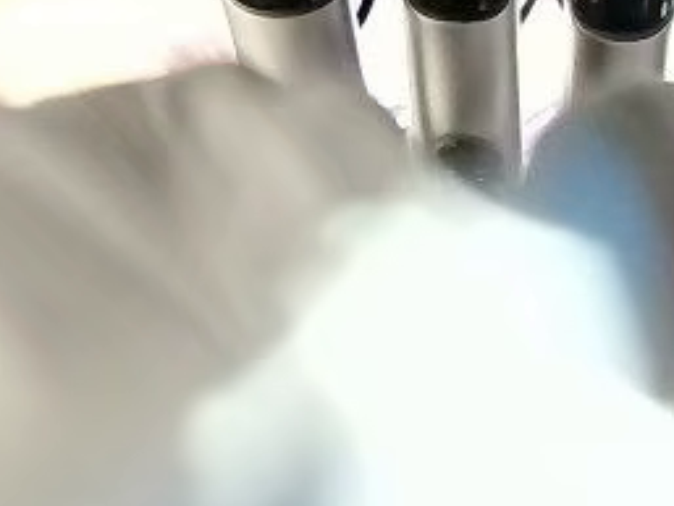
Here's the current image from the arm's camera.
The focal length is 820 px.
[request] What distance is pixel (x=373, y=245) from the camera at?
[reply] 10.4 centimeters
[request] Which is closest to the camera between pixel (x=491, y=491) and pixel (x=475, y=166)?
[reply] pixel (x=491, y=491)
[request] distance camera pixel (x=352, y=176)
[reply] 10.9 centimeters
